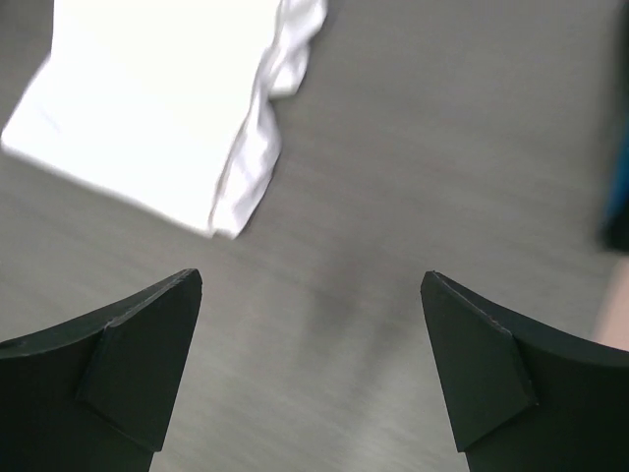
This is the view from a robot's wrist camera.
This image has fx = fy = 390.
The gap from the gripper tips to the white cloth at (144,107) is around 10 inches.
